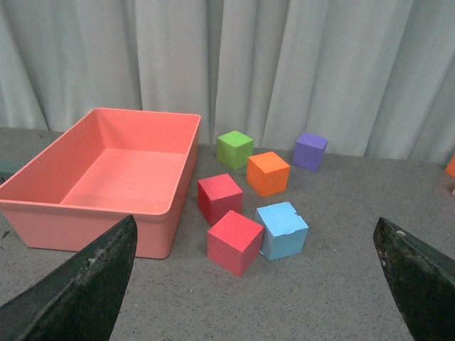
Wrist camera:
Check whether the width of the purple cube is under 3 cm. Write 1 for yes and 0 for no.
Answer: 0
What is the depth value of the purple cube?
Answer: 63 cm
